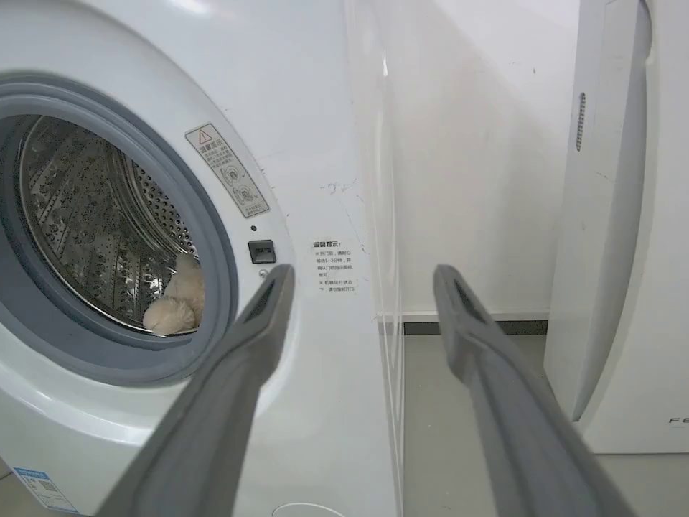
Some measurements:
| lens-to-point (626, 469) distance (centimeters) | 54.1 |
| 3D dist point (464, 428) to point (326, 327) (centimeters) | 49.3 |
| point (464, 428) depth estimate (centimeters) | 65.9 |
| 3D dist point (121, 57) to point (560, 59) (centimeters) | 70.6 |
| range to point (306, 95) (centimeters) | 23.9 |
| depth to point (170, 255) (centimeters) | 77.5 |
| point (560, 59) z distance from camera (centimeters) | 62.3 |
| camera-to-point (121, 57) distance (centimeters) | 26.4 |
